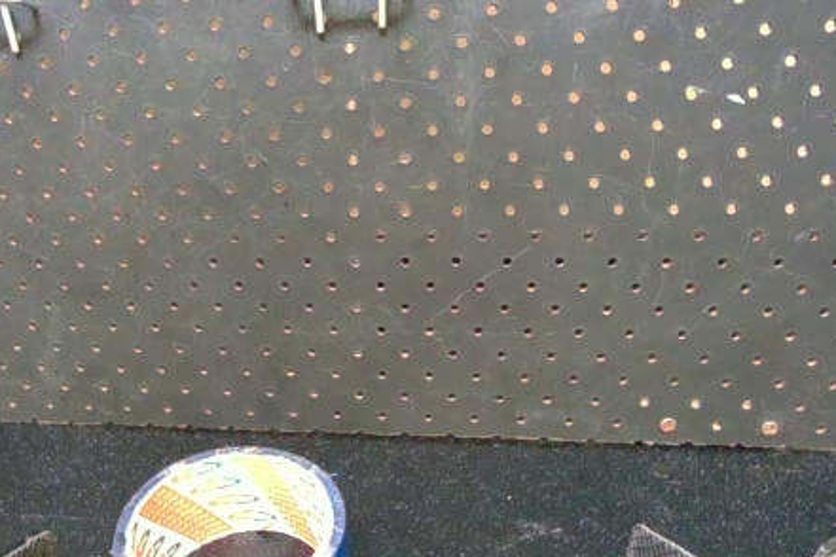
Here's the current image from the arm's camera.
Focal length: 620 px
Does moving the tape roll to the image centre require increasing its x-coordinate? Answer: yes
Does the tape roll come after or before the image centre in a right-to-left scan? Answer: after
